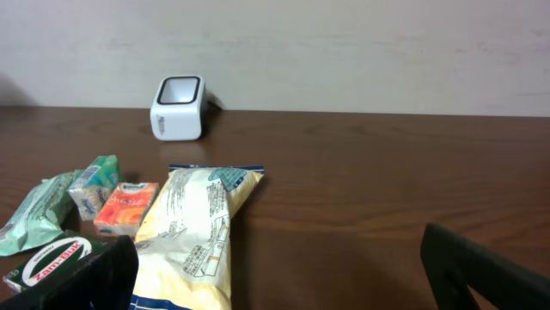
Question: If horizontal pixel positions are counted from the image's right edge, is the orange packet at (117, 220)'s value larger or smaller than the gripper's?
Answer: larger

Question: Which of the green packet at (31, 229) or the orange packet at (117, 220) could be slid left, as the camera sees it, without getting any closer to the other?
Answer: the green packet

